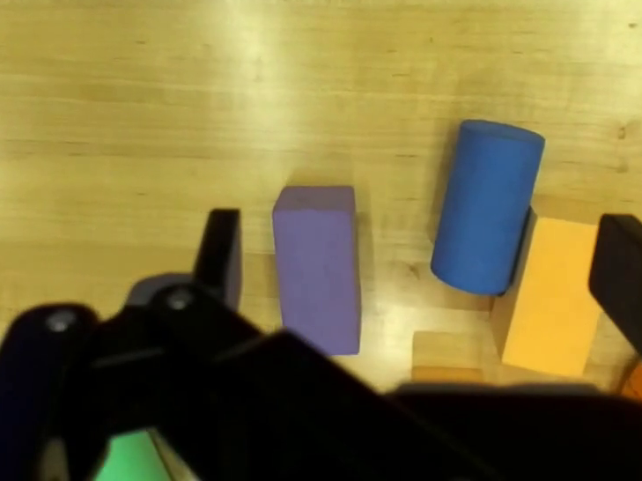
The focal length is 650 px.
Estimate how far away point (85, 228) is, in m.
0.36
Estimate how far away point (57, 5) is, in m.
0.33
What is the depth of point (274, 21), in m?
0.32
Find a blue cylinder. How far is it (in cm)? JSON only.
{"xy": [498, 153], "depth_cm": 28.2}
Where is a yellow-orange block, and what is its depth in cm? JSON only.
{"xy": [545, 314], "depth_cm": 29.8}
